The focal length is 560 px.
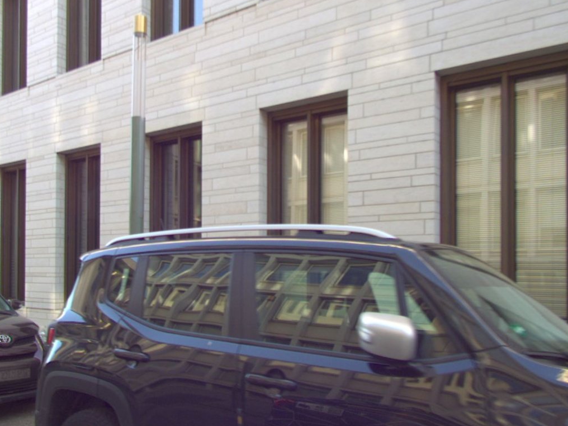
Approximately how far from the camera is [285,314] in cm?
412

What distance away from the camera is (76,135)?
10.2 m

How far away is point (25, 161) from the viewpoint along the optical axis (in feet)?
37.0

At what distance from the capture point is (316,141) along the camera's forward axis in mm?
7859

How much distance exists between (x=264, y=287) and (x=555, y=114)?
5092 mm

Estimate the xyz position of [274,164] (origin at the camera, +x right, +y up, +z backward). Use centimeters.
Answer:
(-16, 66, -811)

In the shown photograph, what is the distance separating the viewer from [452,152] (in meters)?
6.83

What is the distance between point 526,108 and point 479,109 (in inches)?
19.5

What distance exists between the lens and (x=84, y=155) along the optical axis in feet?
34.1

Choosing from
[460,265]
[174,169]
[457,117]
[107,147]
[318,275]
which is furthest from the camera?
[174,169]

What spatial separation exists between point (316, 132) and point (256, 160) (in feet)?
2.90

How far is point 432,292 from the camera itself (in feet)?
7.36

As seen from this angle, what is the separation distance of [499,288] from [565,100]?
485 centimetres

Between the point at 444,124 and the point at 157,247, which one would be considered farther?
the point at 444,124

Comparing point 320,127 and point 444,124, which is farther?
point 320,127

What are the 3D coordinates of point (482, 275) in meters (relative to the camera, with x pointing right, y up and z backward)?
(0.75, -0.24, -2.26)

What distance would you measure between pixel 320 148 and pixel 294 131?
0.52m

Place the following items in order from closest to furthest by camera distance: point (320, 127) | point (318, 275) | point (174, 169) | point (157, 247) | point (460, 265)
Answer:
1. point (460, 265)
2. point (318, 275)
3. point (157, 247)
4. point (320, 127)
5. point (174, 169)

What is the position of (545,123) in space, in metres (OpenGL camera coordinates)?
(2.75, 0.90, -6.51)

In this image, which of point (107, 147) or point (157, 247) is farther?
point (107, 147)

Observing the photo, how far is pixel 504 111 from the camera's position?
6747mm

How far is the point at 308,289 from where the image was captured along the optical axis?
2.56 m

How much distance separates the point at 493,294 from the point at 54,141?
32.9 feet
